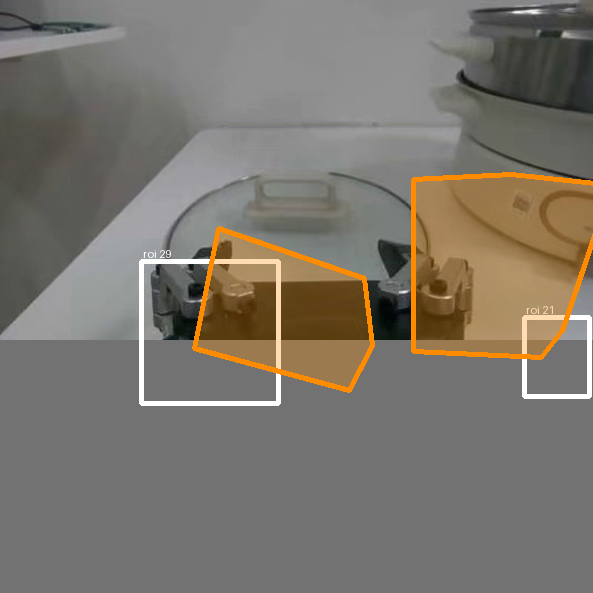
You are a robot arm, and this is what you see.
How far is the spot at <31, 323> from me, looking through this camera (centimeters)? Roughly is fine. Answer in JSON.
{"estimate_cm": 30}

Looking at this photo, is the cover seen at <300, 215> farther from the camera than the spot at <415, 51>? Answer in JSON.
{"estimate": false}

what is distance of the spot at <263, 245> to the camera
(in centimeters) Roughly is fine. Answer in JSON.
{"estimate_cm": 39}

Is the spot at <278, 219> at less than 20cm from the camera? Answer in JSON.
{"estimate": false}

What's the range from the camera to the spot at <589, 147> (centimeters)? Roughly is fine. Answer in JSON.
{"estimate_cm": 30}

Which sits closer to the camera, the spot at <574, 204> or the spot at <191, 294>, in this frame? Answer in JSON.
{"estimate": "spot at <191, 294>"}

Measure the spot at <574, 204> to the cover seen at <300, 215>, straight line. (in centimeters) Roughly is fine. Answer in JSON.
{"estimate_cm": 25}

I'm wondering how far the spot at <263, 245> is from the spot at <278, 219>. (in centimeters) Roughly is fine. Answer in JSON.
{"estimate_cm": 5}

